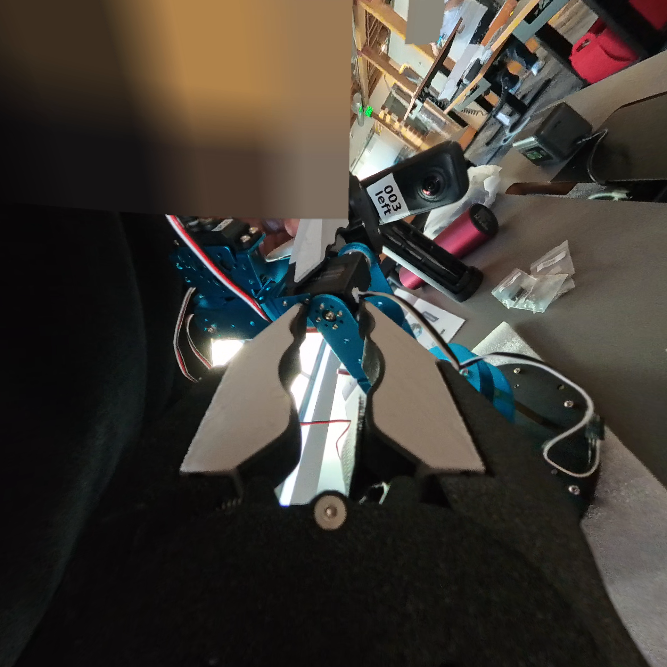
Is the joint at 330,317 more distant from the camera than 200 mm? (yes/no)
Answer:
No
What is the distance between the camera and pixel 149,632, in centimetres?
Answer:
3.9 cm
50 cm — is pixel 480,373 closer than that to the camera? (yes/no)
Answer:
Yes
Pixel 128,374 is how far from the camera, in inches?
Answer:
7.3 in
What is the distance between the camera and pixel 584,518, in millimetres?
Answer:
159 mm
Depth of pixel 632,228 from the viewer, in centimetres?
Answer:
23.7 cm
